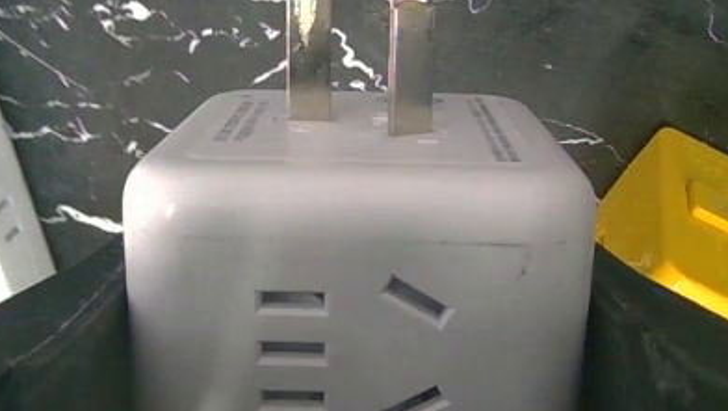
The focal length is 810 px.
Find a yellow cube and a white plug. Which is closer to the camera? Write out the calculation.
Yellow cube: at (714, 229), depth ≈ 18.3 cm
White plug: at (357, 229), depth ≈ 9.5 cm
Comparison: 9.5 < 18.3
Answer: white plug
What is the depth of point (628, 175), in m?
0.21
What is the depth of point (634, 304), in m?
0.10
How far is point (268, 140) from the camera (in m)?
0.11
